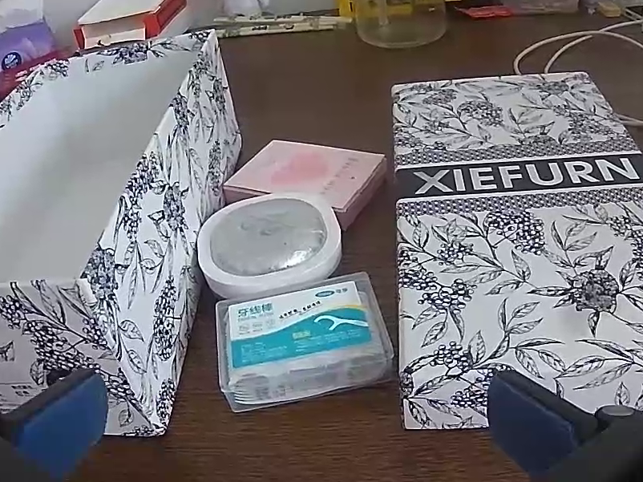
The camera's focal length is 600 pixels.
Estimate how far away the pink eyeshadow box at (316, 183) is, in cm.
42.3
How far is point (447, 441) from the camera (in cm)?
24.2
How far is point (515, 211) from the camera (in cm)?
29.9
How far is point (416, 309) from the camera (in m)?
0.257
